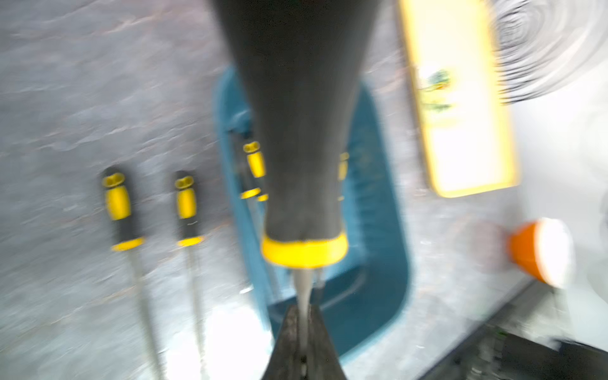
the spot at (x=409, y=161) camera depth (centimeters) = 33
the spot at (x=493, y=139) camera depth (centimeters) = 44
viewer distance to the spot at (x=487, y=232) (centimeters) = 41
